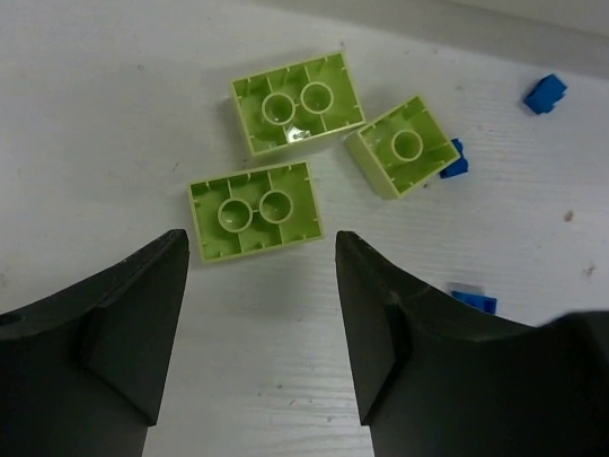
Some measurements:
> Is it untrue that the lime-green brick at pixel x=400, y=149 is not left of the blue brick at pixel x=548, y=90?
yes
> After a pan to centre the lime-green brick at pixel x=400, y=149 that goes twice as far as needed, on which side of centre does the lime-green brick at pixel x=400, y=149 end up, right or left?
left
